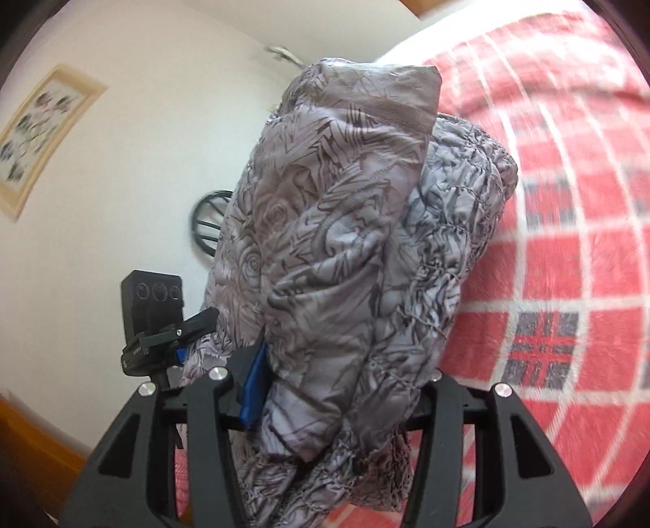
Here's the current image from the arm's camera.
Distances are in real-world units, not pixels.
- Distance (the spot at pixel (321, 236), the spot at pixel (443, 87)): 35.1 cm
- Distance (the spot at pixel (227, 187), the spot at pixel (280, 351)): 126.6 cm
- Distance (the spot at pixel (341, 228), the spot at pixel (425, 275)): 3.6 cm
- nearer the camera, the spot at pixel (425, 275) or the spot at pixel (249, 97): the spot at pixel (425, 275)
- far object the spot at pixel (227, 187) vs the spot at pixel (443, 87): the spot at pixel (227, 187)
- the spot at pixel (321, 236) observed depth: 8.9 cm
